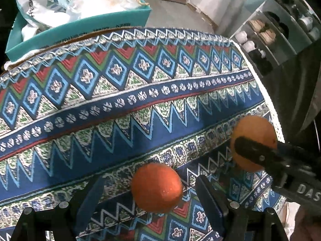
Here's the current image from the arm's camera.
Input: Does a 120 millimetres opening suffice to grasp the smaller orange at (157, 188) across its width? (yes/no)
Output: Yes
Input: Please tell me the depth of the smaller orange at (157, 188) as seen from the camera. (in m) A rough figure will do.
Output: It's about 0.11 metres away.
